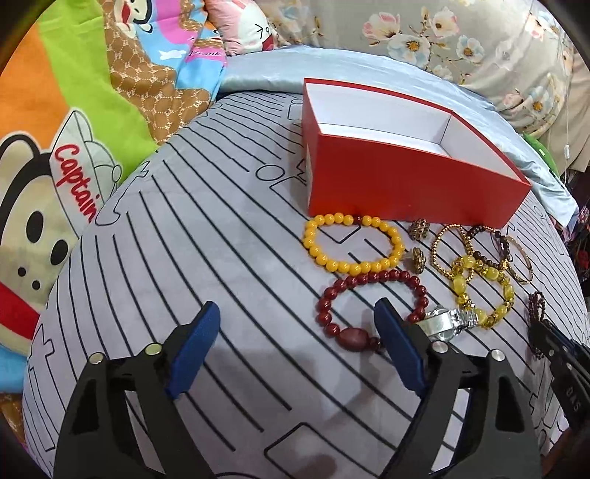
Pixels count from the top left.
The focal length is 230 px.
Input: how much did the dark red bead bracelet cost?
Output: Can't tell from a photo.
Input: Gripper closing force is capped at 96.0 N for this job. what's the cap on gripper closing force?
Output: The closing force is capped at 96.0 N.
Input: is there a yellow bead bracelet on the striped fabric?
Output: Yes, there's a yellow bead bracelet on the striped fabric.
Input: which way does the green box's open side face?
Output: The box is red on the outside, not green, and its open side faces up.
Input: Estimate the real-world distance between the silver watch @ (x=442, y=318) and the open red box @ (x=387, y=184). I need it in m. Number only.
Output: 0.093
